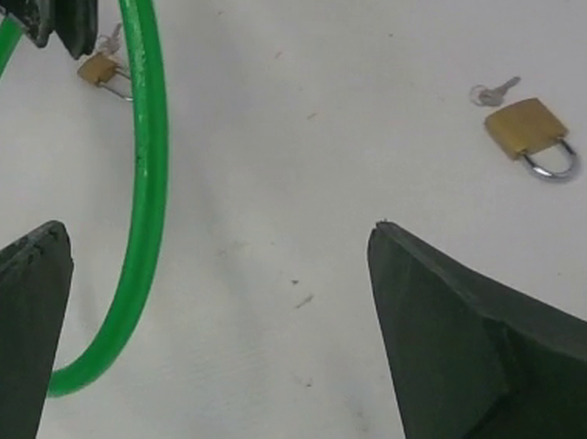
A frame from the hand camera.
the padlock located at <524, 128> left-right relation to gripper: right
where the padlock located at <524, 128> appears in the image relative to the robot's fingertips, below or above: above
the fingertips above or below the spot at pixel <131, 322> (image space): above
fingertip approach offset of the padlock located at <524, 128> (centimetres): 23
